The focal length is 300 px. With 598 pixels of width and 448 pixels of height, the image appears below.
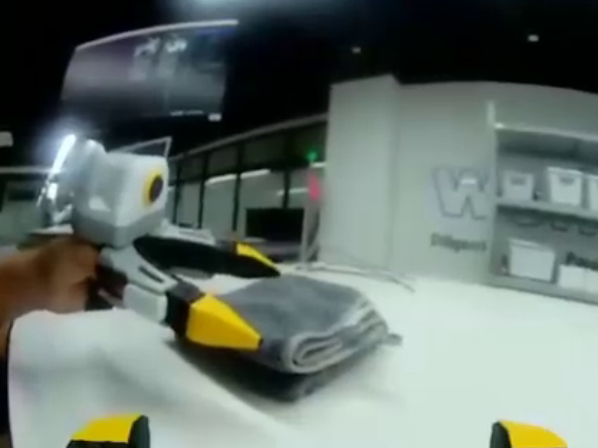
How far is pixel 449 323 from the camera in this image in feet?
1.480

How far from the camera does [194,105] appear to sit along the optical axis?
2.586ft

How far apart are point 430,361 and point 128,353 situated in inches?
13.12

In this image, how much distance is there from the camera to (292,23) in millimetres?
2596

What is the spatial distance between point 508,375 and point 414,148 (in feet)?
9.618

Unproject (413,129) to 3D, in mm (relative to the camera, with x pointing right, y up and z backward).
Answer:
(1148, 1013, -2894)

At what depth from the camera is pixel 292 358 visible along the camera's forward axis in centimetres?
20.4

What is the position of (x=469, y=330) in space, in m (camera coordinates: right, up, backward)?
(0.271, -0.159, -0.406)

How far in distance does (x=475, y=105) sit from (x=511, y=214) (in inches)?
45.85

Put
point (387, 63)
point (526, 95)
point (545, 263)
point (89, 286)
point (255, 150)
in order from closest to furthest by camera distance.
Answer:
point (89, 286) → point (545, 263) → point (526, 95) → point (387, 63) → point (255, 150)

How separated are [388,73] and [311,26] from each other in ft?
3.402

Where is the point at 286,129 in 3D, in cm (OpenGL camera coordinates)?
(-17.8, 136.1, -423.1)

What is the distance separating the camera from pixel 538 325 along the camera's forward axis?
43.4cm

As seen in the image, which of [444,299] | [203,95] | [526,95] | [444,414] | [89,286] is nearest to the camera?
[444,414]

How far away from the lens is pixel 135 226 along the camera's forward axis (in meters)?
0.210

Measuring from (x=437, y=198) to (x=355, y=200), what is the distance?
87.7 centimetres

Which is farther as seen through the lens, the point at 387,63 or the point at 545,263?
the point at 387,63

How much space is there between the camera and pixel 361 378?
254mm

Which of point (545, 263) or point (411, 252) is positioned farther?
point (411, 252)

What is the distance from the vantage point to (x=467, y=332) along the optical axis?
1.310ft

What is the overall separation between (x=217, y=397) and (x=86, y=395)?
0.114 metres

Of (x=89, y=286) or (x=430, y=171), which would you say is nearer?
(x=89, y=286)

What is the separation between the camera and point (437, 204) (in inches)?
104.38
